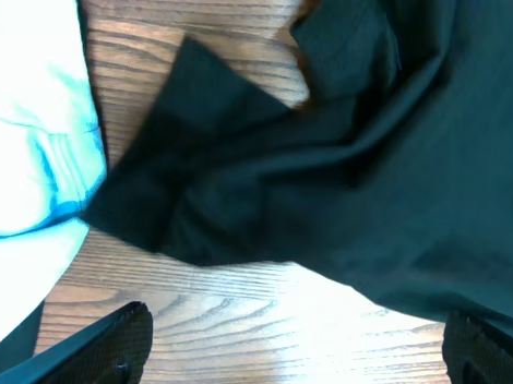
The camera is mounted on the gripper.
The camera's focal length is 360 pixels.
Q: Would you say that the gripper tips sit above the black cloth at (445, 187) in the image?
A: No.
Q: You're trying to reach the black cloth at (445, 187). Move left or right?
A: right
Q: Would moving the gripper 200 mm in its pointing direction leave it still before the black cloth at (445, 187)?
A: No.
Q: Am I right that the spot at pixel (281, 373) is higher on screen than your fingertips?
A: No.
